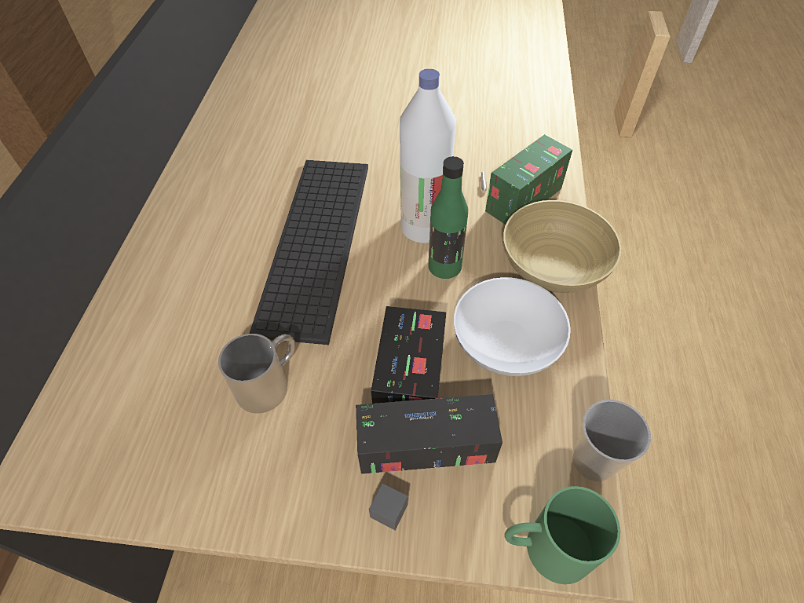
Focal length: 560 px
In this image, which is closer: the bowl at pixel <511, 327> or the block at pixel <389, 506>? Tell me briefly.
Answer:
Going with the block.
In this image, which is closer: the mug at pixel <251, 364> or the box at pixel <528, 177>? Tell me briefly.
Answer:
Going with the mug.
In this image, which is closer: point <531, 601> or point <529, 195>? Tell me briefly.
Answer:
Going with point <529, 195>.
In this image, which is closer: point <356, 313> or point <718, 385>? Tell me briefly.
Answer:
Going with point <356, 313>.
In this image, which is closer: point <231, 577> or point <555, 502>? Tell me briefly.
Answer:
Going with point <555, 502>.
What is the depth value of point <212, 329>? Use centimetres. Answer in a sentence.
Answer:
It's about 92.3 centimetres away.
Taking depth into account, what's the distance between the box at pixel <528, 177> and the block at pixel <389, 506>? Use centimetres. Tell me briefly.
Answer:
Best guess: 60.7 centimetres.
